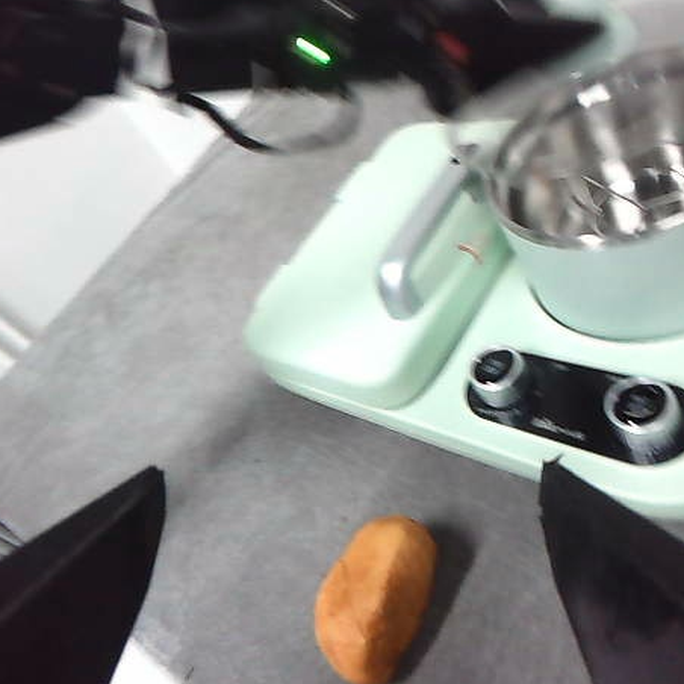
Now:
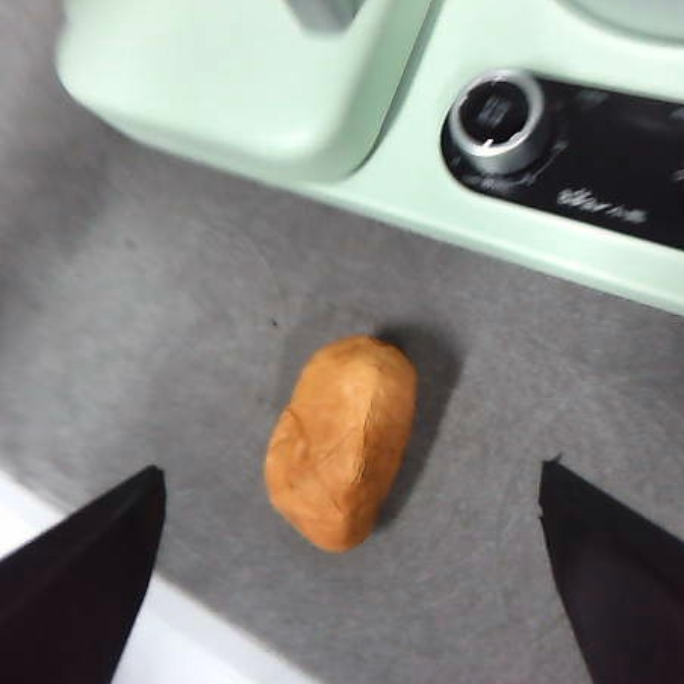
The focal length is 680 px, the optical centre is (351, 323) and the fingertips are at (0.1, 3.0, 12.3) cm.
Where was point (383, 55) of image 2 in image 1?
[434, 333]
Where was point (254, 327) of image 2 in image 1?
[330, 522]
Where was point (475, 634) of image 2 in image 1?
out of view
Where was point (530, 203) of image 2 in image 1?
[516, 426]
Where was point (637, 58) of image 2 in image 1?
[585, 346]
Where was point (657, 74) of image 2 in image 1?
[595, 356]
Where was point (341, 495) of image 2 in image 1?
[365, 622]
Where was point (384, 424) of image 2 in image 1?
[405, 574]
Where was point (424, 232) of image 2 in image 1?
[451, 446]
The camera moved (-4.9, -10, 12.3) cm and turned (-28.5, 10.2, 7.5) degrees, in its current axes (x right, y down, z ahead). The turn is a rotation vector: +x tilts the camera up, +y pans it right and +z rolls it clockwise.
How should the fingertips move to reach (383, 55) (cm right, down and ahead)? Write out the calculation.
In image 1: (434, 333)
Lens distortion: small
Corrected for the turn = (434, 333) rotated by (28.5, -10.2, -7.5) degrees = (289, -37)
Disparity in x = 289 - 383 = -94 px
Pixels from centre = 289 - 351 = -62 px
Depth = (focal length * move right - pixels from centre * move ahead) / disparity = (680 * (-4.9) - (-62) * 12.3) / (-94) = (-3332 - (-762.6)) / (-94) = -2569.4 / (-94) = 27.3 cm
Right of the camera = (x - centre x) * depth / focal length = (383 - 351) * 27.3 / 680 = 1.3 cm
Down from the camera = (y - centre y) * depth / focal length = (55 - 323) * 27.3 / 680 = -10.8 cm
From the fingertips = (right, down, depth) - fingertips = (1.3, -10.8, 27.3) - (0.1, 3.0, 12.3) = (1.2, -13.8, 15.0) cm
Would the fingertips close on that exact spot? no
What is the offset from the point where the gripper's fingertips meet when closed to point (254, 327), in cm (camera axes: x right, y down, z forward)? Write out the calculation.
In image 1: (330, 522)
Lens distortion: small
Corrected for the turn = (330, 522) rotated by (28.5, -10.2, -7.5) degrees = (210, 186)
Disparity in y = 186 - 327 = -141 px
Pixels from centre = 186 - 323 = -137 px
Depth = (focal length * move down - pixels from centre * move ahead) / disparity = (680 * (-10) - (-137) * 12.3) / (-141) = (-6800 - (-1685.1)) / (-141) = -5114.9 / (-141) = 36.3 cm
Right of the camera = (x - centre x) * depth / focal length = (254 - 351) * 36.3 / 680 = -5.2 cm
Down from the camera = (y - centre y) * depth / focal length = (327 - 323) * 36.3 / 680 = 0.2 cm
From the fingertips = (right, down, depth) - fingertips = (-5.2, 0.2, 36.3) - (0.1, 3.0, 12.3) = (-5.3, -2.8, 24.0) cm
Would the fingertips close on that exact spot? no
